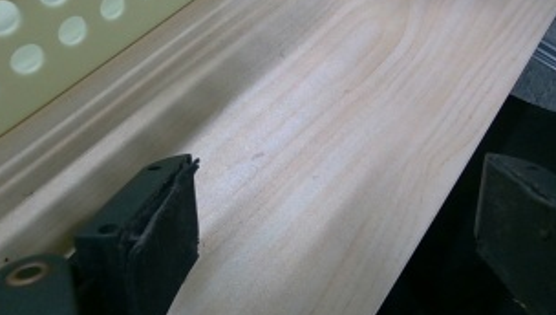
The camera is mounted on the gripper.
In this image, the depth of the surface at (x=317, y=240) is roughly 122 mm.
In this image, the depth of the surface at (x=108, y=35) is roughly 134 mm.
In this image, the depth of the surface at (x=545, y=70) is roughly 1111 mm.
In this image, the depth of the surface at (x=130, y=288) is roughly 63 mm.
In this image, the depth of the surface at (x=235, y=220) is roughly 123 mm.
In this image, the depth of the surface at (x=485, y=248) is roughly 93 mm.
